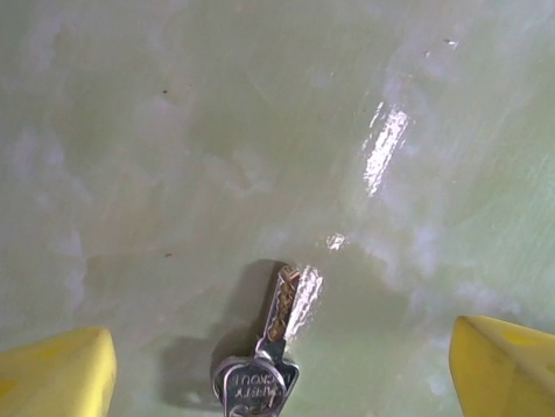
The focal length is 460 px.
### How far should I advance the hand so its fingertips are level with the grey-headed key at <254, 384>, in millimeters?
26

